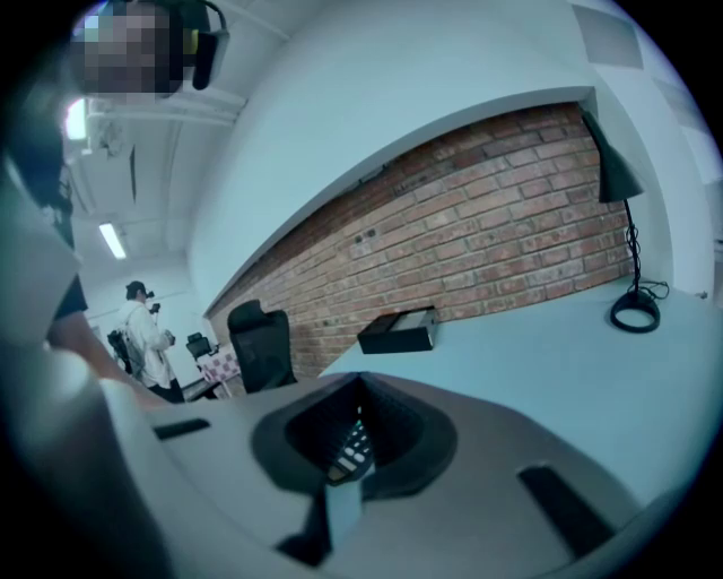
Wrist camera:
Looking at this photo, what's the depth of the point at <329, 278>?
Looks like 34.1 inches.
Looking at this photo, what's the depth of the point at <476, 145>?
Looks like 16.4 inches.
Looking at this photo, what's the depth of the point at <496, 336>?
Looks like 15.3 inches.
